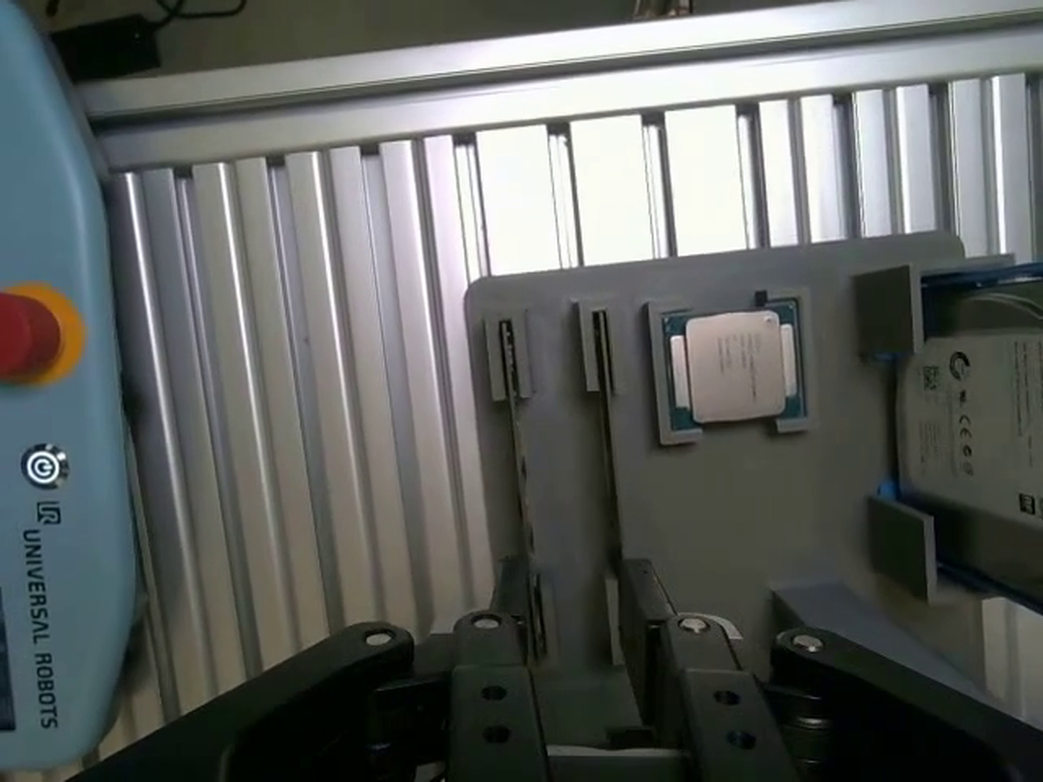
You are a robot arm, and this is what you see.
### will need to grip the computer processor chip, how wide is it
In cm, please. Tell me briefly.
3.8 cm, roughly.

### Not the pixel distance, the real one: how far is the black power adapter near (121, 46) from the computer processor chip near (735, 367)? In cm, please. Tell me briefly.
130.0 cm or so.

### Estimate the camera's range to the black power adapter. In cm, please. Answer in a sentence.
That's 110.3 cm.

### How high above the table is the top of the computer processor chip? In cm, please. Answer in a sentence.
Its top is 2.4 cm up.

